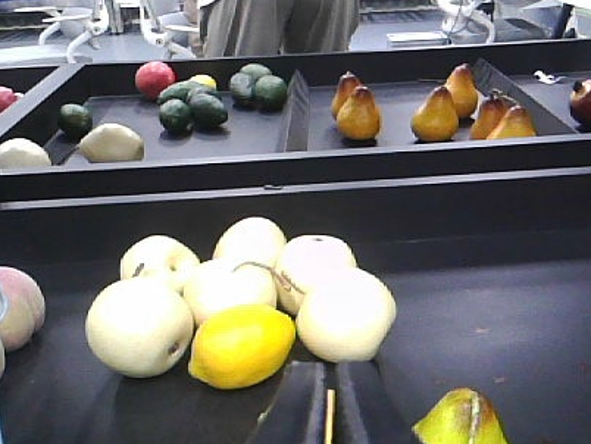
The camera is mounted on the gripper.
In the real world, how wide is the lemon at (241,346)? 0.081 meters.
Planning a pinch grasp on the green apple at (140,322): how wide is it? 0.083 meters.
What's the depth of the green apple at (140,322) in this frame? 0.589 meters.
